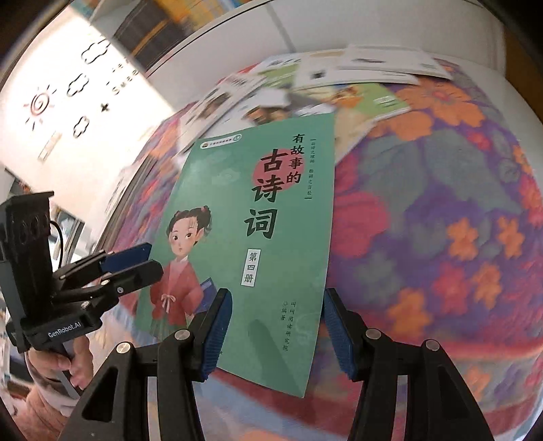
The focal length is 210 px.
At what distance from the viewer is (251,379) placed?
0.376ft

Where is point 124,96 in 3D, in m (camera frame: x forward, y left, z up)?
(0.559, 0.639, 0.618)

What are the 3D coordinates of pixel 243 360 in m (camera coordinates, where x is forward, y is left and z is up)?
(0.121, 0.020, -0.079)

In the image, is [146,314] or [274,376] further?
[146,314]

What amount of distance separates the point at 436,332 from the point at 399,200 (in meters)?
0.09

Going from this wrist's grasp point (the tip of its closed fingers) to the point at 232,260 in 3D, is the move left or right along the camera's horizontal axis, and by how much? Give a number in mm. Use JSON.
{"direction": "left", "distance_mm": 30}

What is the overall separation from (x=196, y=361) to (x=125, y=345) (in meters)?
0.03

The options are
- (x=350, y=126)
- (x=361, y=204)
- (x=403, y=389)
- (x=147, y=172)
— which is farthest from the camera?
(x=147, y=172)

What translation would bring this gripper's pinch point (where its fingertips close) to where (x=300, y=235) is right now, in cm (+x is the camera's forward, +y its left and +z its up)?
(0.5, -1.6, 4.0)

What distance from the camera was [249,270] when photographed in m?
0.14

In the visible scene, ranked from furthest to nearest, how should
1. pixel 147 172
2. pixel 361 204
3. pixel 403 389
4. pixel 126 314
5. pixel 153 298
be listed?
pixel 147 172 → pixel 126 314 → pixel 153 298 → pixel 361 204 → pixel 403 389

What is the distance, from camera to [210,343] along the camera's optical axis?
77 millimetres

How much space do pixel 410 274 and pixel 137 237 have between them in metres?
0.31

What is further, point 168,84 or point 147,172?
point 168,84

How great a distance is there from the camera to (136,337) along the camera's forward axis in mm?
176

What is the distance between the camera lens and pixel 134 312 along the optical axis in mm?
192

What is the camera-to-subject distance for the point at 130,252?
0.594 feet

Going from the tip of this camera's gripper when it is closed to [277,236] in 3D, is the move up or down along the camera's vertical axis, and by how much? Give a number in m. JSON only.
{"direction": "up", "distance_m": 0.039}

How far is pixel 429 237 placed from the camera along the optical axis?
0.343ft

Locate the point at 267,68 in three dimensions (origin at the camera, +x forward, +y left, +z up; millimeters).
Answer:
(308, 13, 338)

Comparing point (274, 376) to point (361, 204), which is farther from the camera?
point (361, 204)

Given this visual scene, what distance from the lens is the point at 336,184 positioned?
0.14 metres

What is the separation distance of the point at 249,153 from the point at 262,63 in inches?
13.42

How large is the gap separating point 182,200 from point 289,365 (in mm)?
183

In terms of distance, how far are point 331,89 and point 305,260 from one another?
0.642 ft

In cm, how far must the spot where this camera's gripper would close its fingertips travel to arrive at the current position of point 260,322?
1.8

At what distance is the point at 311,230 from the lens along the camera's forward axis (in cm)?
13.3
